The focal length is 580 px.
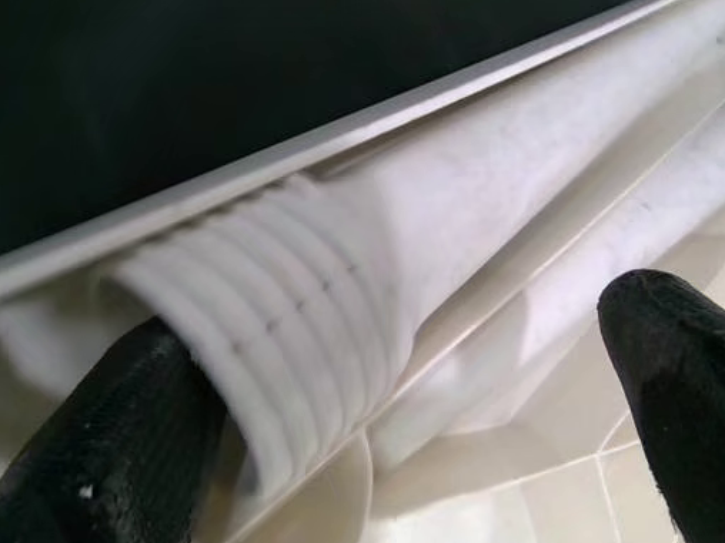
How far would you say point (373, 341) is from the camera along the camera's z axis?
0.097m

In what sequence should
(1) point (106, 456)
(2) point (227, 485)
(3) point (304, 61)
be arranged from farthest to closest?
1. (3) point (304, 61)
2. (2) point (227, 485)
3. (1) point (106, 456)

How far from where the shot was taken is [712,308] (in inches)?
3.17

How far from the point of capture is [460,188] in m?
0.117

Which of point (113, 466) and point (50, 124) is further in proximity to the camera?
point (50, 124)

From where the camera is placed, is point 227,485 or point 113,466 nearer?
point 113,466

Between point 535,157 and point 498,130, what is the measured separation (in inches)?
0.49

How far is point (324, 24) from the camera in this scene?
0.413 feet

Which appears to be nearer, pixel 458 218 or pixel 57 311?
pixel 57 311

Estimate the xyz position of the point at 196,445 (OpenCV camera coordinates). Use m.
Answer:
(-0.022, 0.023, 0.079)

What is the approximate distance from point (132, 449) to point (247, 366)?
18 millimetres

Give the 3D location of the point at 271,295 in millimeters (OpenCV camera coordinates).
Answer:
(-12, 3, 80)

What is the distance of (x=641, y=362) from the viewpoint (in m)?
0.087

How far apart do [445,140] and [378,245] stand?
3.4 cm

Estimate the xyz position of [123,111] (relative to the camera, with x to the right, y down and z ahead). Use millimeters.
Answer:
(-43, -29, 102)

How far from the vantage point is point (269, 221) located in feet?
0.281

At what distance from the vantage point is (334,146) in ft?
0.364

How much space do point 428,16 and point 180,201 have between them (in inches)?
3.53

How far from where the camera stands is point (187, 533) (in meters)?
0.080

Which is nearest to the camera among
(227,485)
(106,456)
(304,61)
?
(106,456)

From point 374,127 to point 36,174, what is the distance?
63 millimetres

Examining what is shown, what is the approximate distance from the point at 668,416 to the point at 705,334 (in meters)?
0.014

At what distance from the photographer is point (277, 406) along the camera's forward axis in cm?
8.3
